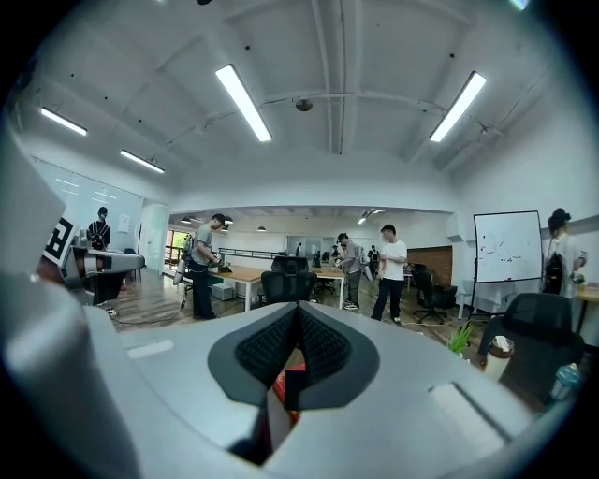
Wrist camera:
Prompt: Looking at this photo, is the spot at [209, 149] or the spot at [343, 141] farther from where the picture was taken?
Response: spot at [209, 149]

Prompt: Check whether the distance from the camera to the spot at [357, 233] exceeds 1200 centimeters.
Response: No

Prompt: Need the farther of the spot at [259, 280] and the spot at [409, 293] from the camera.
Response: spot at [409, 293]

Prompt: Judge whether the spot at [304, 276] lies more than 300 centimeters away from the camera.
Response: No

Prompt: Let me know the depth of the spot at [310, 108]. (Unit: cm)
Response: 127

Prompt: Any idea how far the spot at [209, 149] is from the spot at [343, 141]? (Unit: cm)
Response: 323

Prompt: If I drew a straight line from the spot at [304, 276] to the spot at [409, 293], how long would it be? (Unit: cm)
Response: 394

